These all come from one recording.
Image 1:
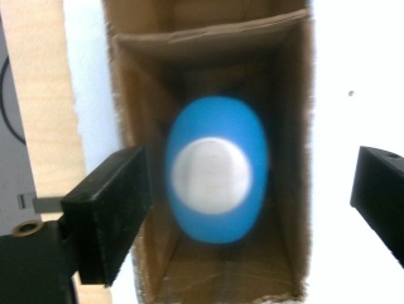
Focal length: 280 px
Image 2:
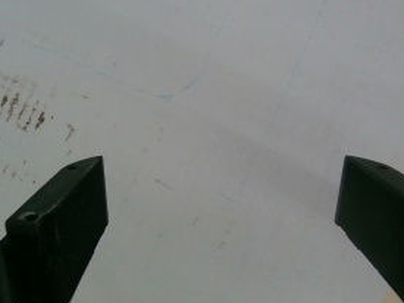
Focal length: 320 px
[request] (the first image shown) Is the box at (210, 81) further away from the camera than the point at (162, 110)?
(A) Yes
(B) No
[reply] A
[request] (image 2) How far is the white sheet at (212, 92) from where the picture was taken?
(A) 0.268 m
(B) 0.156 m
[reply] A
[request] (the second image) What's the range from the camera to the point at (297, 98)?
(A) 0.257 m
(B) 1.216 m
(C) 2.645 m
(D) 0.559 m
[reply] A
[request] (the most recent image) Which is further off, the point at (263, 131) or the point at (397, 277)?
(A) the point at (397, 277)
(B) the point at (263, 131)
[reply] B
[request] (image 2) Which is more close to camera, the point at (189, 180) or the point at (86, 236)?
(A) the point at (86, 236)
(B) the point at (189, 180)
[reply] A
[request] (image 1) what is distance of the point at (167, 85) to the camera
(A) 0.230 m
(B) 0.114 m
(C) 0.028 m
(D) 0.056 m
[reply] A
